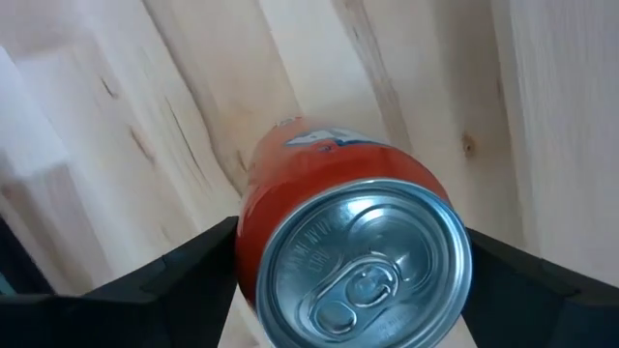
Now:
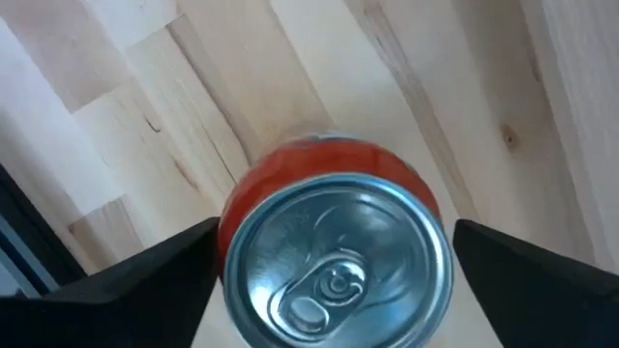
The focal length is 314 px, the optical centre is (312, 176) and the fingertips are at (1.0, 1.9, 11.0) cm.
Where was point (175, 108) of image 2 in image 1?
[138, 76]
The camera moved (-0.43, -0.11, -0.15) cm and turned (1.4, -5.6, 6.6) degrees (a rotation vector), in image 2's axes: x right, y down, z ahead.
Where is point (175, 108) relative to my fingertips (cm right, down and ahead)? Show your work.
In image 1: (138, 76)
Lens distortion: small
Corrected for the turn = (138, 76) rotated by (-1.4, 5.6, -6.6) degrees = (168, 107)
Parallax in x = 168 - 175 = -7 px, too small to triangulate
Estimated depth ≈ 18.0 cm
Right of the camera = (x - centre x) · depth / focal length = (175 - 312) · 18.0 / 314 = -7.9 cm
Down from the camera = (y - centre y) · depth / focal length = (108 - 176) · 18.0 / 314 = -3.9 cm
From the fingertips = (right, down, depth) - fingertips = (-7.9, -3.9, 18.0) - (1.0, 1.9, 11.0) = (-8.9, -5.8, 7.0) cm
Between the fingers? no
